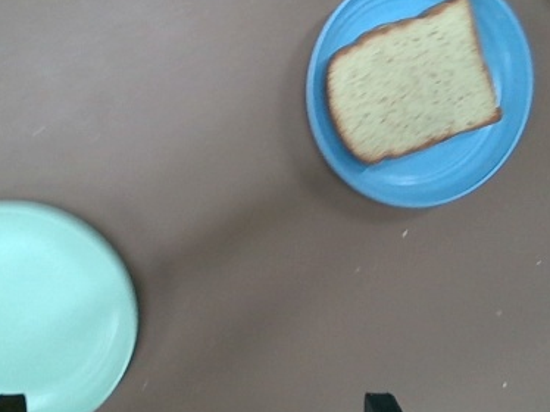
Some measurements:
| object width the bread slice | 133 mm. |
